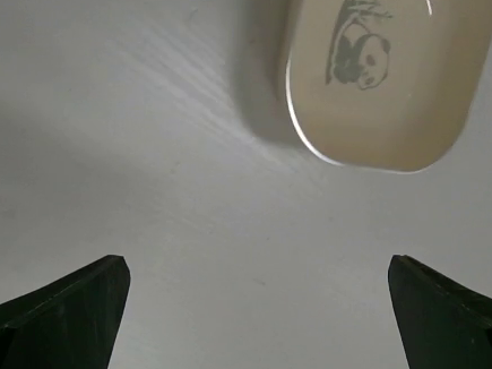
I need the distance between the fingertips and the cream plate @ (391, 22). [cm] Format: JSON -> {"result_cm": 20}
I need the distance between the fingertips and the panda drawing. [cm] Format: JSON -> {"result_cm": 18}
